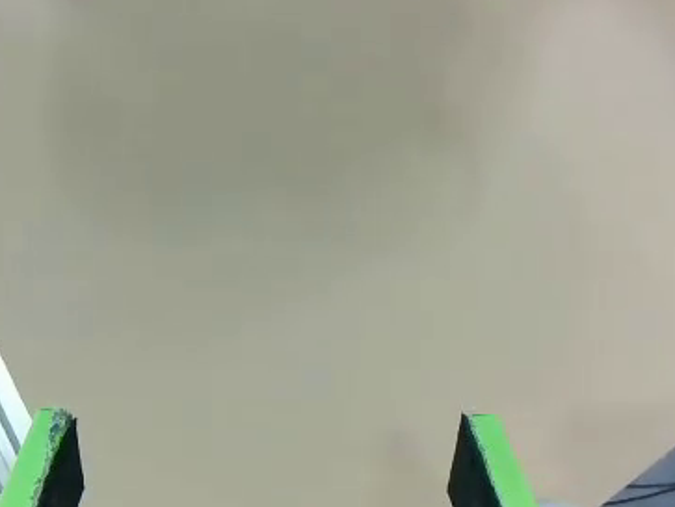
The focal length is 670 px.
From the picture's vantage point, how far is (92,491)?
328mm

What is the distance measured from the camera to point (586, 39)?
1.301 feet

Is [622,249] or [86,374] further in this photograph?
[622,249]

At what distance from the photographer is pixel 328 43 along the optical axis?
380 mm

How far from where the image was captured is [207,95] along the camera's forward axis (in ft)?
1.209

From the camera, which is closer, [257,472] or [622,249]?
[257,472]

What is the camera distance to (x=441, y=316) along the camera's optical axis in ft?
1.181

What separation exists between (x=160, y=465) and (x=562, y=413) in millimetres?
220

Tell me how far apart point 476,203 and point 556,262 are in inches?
2.25

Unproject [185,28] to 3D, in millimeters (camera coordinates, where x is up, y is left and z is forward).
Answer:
(132, 87, 374)

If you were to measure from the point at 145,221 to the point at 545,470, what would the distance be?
26.0cm

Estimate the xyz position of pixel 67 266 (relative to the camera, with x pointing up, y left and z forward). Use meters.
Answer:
(-0.008, 0.146, 0.346)

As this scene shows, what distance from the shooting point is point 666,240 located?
379 millimetres

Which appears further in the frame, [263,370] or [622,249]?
[622,249]

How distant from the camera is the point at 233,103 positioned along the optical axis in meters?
0.369

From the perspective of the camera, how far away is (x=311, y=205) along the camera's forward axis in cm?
36.3

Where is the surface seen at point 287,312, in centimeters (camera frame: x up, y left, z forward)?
(-3.1, 2.6, 35.3)

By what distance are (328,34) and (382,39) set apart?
0.105ft

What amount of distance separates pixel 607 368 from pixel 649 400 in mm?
36

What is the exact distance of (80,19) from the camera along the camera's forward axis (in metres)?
0.370

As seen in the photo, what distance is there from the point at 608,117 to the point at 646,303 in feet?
0.372
